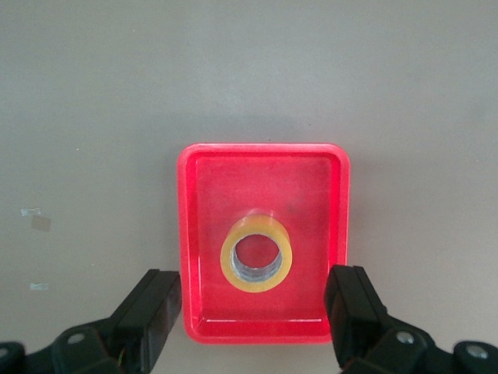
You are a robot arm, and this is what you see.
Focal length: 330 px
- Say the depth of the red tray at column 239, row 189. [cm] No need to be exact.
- 54 centimeters
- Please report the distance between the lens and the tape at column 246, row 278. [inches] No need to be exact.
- 20 inches
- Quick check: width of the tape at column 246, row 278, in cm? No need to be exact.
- 11 centimeters
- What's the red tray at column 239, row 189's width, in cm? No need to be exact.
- 26 centimeters
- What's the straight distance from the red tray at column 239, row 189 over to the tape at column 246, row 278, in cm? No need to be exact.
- 14 centimeters
